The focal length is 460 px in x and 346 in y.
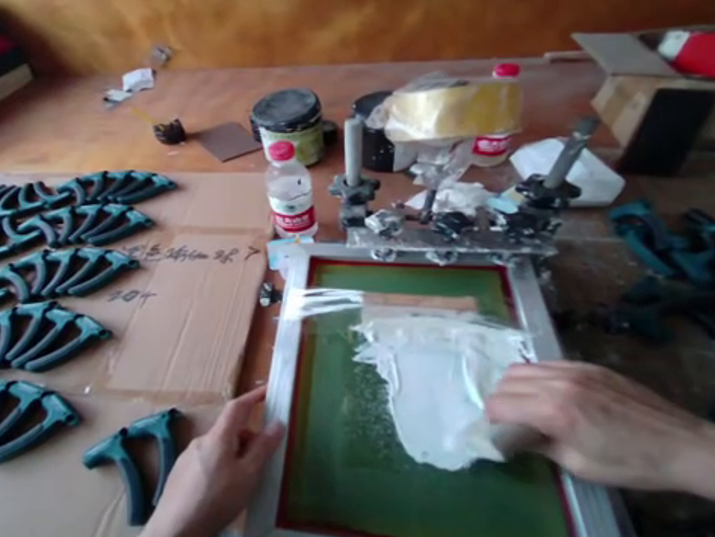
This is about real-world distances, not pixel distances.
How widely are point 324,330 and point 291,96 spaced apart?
54.3cm

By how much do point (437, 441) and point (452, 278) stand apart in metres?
0.207

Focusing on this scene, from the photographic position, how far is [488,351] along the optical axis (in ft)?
1.624

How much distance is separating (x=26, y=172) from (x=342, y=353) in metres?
0.829

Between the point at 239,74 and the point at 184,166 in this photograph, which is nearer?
the point at 184,166

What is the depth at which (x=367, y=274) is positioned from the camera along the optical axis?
548mm

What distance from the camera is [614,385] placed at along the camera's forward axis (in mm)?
348

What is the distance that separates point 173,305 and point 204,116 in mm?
655

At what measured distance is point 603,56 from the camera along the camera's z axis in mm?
779

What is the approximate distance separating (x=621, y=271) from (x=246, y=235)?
515mm

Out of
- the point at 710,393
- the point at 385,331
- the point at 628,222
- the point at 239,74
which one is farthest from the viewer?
the point at 239,74

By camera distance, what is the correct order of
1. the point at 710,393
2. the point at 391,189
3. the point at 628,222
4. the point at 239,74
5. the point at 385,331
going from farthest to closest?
the point at 239,74, the point at 391,189, the point at 628,222, the point at 710,393, the point at 385,331

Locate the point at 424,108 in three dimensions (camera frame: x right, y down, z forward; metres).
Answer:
(0.054, -0.173, 0.375)

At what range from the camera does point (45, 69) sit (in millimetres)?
1184

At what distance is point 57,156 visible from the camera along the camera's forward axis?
0.864 meters

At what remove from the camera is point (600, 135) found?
958mm

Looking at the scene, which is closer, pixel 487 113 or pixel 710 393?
pixel 487 113

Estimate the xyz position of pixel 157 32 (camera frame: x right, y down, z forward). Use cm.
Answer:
(-52.3, -82.9, 104.1)

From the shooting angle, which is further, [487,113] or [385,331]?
[385,331]

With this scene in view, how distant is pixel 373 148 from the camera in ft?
2.591

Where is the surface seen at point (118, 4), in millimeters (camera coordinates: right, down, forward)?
(-601, -888, 962)

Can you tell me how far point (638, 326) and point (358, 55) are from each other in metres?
1.038

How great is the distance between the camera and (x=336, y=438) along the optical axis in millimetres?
444
